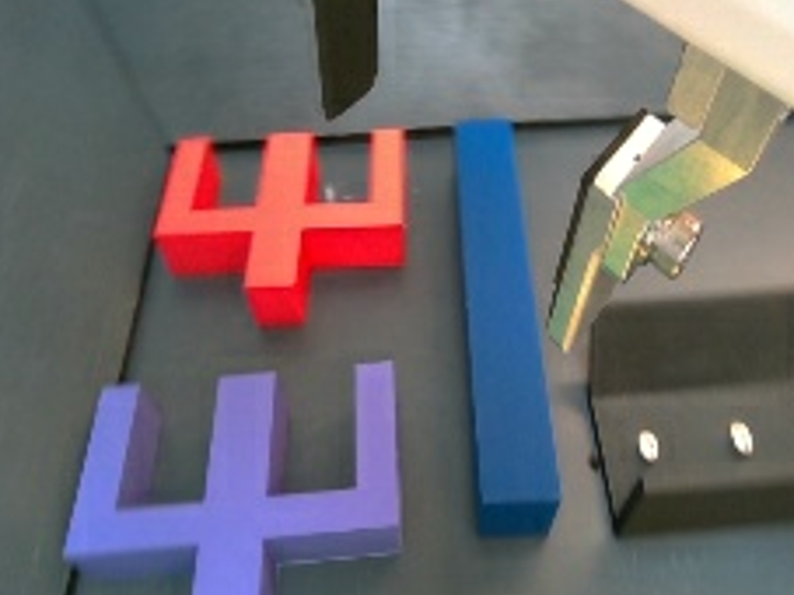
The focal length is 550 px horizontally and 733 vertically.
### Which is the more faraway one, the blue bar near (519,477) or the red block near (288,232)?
The red block lies farther out.

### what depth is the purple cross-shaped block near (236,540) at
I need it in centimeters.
Close to 25.2 centimeters.

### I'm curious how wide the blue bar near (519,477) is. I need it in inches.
It's about 1.4 inches across.

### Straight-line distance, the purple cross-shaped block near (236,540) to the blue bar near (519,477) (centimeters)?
Somewhere around 13.3 centimeters.

